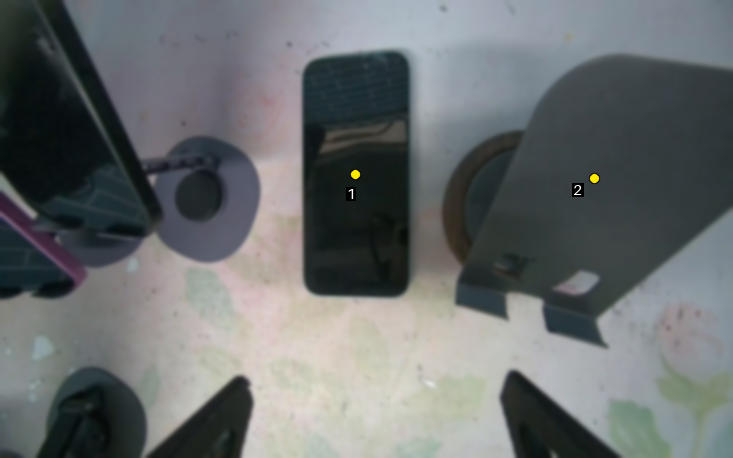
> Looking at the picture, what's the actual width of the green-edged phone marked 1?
2.8 inches, roughly.
